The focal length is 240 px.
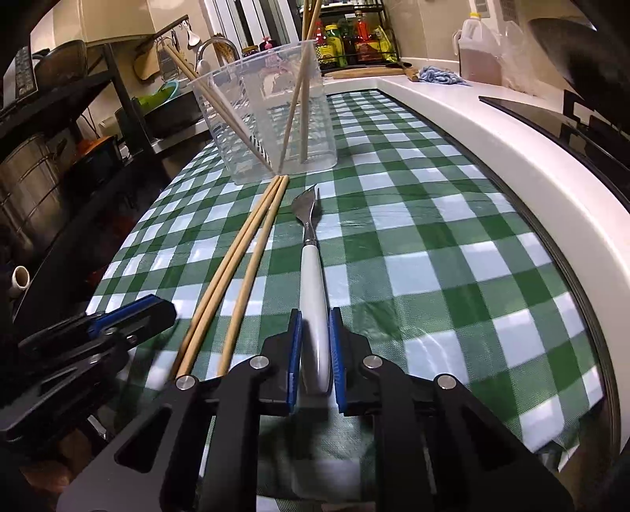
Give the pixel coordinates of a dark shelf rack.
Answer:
(65, 96)

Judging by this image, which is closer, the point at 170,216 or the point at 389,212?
the point at 389,212

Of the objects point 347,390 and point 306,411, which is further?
point 306,411

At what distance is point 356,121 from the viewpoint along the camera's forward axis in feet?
1.270

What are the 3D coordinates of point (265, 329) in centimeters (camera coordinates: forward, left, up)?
(14.2, 3.1, -4.4)

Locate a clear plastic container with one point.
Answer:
(272, 118)

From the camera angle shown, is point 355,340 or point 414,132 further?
point 414,132

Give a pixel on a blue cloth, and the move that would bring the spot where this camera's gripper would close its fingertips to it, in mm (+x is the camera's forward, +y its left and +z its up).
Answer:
[437, 75], offset (258, -284, 461)

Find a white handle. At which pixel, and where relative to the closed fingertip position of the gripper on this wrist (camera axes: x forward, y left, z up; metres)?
(313, 276), offset (0.022, 0.002, 0.025)

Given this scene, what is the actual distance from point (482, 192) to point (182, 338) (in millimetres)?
282

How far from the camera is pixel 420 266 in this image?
14.8 cm

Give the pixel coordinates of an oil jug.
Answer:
(478, 51)

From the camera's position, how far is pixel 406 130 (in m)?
0.320

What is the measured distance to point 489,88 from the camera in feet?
1.250

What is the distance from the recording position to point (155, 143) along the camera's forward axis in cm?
67.5

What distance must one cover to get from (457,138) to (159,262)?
373 millimetres

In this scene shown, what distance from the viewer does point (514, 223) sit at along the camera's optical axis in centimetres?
15.0

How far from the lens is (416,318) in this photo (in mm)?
125

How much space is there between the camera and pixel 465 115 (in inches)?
7.75

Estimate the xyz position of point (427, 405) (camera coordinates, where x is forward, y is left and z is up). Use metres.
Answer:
(0.061, -0.036, -0.047)

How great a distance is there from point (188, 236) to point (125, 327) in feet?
0.499

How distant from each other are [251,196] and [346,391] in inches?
9.35
